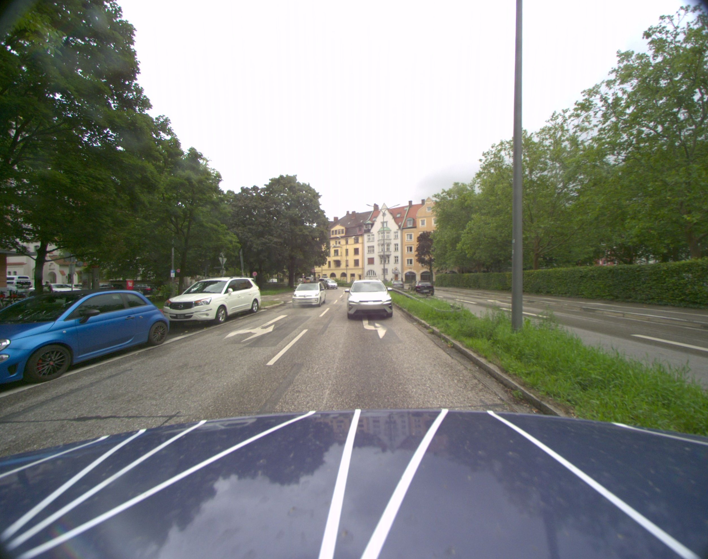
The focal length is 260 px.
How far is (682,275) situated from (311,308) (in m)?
17.0

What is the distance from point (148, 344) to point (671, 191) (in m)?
21.3

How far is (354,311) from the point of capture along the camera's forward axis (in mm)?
9493

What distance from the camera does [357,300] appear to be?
969cm

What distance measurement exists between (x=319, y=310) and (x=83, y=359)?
9852 millimetres

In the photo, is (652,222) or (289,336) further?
(652,222)

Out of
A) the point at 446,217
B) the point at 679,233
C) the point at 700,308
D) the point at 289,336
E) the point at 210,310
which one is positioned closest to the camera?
the point at 289,336

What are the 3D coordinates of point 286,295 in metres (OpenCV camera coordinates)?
(-7.57, 1.76, 29.17)

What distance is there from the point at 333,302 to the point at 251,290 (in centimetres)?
742

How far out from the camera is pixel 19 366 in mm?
3992

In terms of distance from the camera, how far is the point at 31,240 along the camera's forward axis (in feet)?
32.8

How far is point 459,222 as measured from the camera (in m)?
37.3

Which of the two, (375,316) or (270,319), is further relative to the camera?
(270,319)

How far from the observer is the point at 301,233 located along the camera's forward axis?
111 feet

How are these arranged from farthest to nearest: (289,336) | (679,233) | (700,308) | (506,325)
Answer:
(679,233) > (700,308) > (289,336) > (506,325)

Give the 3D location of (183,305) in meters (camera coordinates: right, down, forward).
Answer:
(-5.90, 0.91, 9.03)

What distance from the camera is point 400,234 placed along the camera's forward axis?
242ft

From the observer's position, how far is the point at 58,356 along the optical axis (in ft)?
14.9

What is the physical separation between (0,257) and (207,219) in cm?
1507

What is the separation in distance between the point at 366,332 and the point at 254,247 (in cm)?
2533

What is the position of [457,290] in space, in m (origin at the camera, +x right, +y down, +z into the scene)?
(11.34, 1.23, 28.06)

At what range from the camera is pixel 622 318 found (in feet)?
31.5
